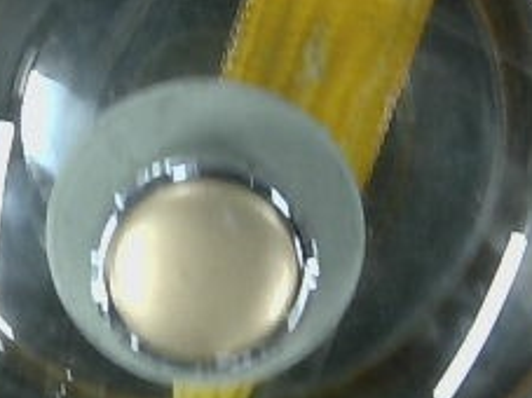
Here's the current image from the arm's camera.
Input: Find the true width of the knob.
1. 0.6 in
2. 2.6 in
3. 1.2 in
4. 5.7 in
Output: 2
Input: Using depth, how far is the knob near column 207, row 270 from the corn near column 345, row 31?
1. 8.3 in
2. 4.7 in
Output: 2
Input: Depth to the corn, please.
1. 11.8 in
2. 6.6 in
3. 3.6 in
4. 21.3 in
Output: 1
